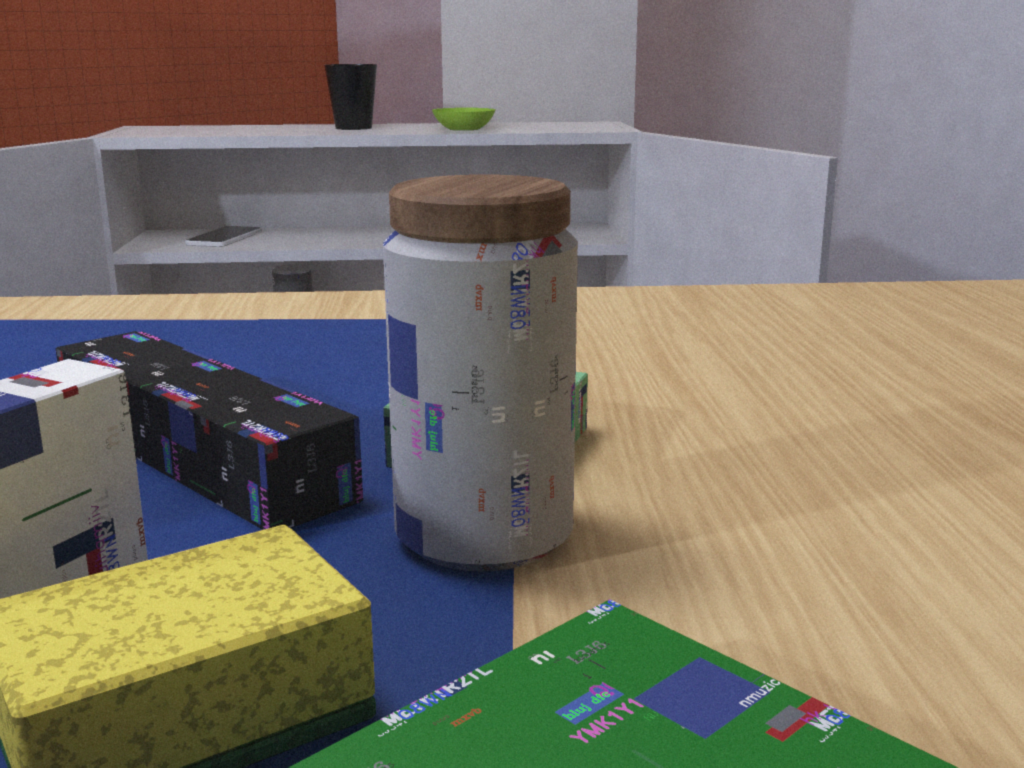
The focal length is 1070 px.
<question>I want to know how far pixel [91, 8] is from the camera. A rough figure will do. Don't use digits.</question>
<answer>three hundred thirty centimetres</answer>
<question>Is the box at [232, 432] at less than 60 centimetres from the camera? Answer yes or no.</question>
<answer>yes</answer>
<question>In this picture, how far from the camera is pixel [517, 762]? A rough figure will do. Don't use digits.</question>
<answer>twenty-five centimetres</answer>
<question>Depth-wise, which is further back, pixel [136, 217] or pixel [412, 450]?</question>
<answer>pixel [136, 217]</answer>
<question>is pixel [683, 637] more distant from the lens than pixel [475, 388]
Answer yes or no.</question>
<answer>no</answer>
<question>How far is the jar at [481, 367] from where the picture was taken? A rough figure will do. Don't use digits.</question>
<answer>thirty-six centimetres</answer>
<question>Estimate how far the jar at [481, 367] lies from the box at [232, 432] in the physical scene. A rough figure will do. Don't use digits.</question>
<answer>twelve centimetres</answer>
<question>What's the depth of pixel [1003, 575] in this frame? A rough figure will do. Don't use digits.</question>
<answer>thirty-nine centimetres</answer>
